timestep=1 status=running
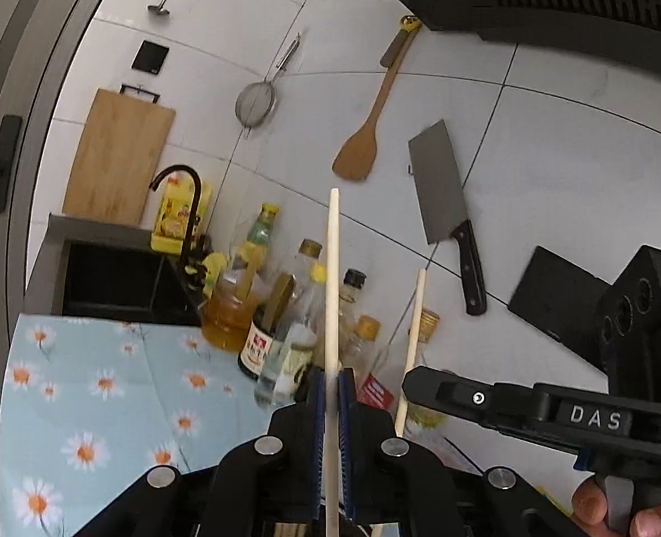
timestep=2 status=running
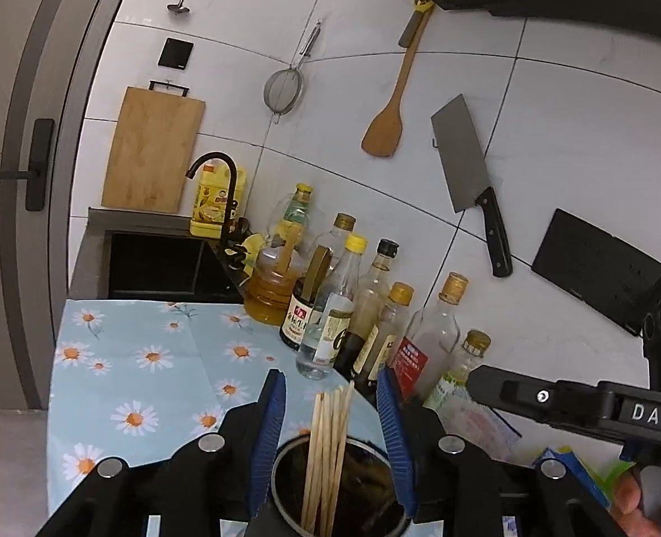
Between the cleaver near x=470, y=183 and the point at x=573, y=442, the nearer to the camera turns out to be the point at x=573, y=442.
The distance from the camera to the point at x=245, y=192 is 111.8 cm.
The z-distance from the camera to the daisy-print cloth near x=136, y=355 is 46.1 cm.
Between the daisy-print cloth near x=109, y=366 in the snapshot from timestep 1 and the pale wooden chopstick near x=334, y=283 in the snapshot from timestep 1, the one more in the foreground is the pale wooden chopstick.
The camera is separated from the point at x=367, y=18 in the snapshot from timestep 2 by 69.4 cm.
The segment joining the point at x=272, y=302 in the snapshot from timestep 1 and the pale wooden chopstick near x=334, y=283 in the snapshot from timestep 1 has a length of 41.2 cm.
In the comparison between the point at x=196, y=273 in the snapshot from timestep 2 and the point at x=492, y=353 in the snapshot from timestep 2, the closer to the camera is the point at x=492, y=353 in the snapshot from timestep 2.
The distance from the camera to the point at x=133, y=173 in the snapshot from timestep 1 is 85.1 cm.
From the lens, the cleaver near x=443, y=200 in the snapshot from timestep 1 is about 47.0 cm away.
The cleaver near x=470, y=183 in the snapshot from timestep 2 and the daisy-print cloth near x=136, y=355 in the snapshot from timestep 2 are 56.7 cm apart.
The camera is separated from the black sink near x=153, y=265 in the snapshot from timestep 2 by 95.6 cm.
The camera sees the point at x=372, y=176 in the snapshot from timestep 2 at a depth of 65.9 cm.
